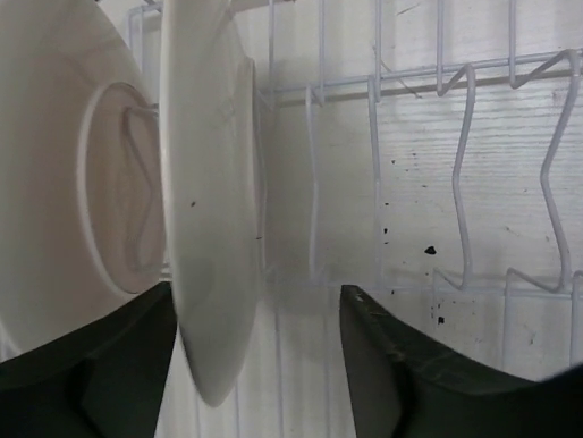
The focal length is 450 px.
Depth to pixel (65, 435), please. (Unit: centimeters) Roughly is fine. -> 7
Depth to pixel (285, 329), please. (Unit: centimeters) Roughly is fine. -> 28
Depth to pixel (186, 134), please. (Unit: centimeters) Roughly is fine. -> 12
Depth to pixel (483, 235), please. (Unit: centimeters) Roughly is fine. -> 24
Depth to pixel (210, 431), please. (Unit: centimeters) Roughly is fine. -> 31
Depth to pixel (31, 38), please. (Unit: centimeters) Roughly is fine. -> 16
